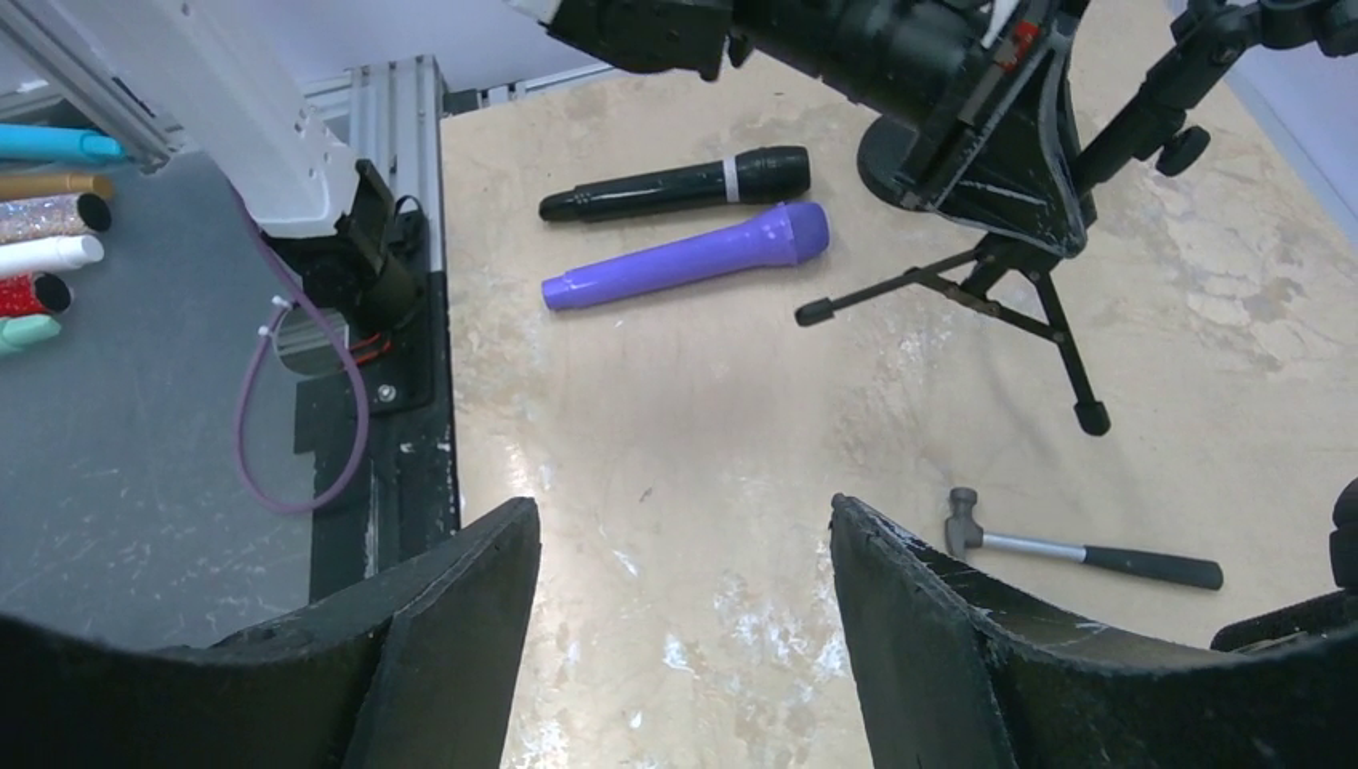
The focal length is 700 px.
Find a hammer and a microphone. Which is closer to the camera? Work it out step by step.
Hammer: pixel (1161, 567), depth: about 43.3 cm
Microphone: pixel (780, 239), depth: about 53.9 cm
Compare the depths: 43.3 < 53.9
Closer: hammer
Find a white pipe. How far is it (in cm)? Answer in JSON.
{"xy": [53, 255], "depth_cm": 63.6}
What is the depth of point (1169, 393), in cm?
49.1
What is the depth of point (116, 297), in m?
0.642
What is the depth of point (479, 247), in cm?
62.3
